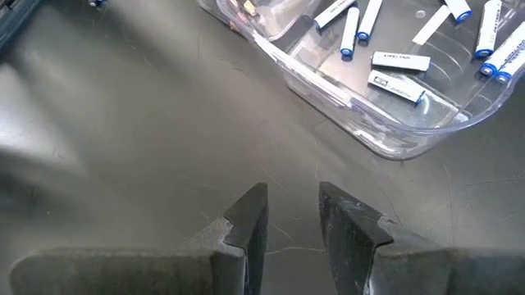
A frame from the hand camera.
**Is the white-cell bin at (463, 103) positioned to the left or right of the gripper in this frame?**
right

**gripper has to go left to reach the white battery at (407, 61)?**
No.

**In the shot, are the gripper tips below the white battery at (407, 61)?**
Yes.

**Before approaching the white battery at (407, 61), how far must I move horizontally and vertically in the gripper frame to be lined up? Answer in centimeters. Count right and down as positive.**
[10.0, -4.7]

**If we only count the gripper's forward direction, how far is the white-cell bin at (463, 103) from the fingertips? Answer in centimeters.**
10.1

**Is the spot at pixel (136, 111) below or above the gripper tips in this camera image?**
Above.

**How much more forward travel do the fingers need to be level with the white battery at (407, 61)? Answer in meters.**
0.126

